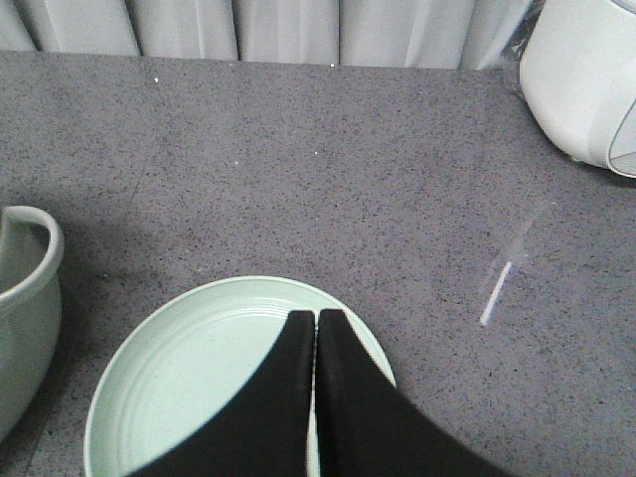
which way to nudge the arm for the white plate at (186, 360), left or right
left

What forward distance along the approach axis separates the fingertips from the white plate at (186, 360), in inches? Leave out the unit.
7.7

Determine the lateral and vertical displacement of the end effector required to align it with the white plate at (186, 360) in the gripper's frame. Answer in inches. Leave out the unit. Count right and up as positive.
(-3.6, -5.9)

